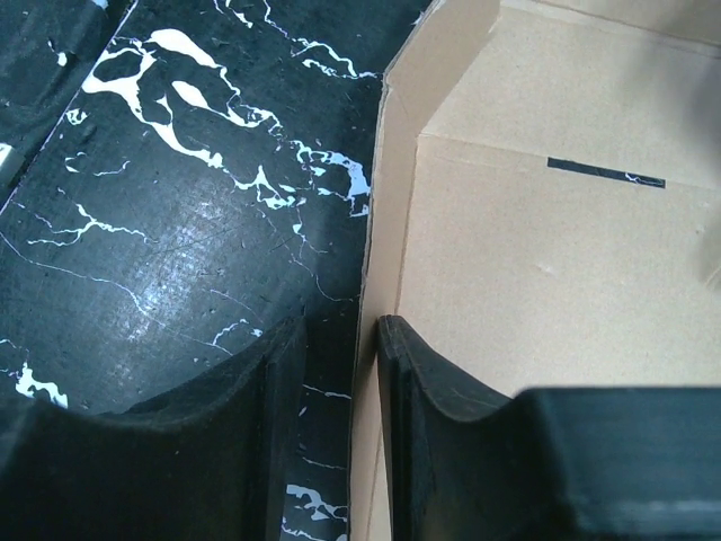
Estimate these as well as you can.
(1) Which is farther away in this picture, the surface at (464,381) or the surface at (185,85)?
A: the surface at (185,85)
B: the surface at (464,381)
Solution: A
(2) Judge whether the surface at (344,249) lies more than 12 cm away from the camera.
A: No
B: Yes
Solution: B
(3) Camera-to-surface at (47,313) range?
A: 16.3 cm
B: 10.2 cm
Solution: A
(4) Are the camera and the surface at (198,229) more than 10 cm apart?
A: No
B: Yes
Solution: B
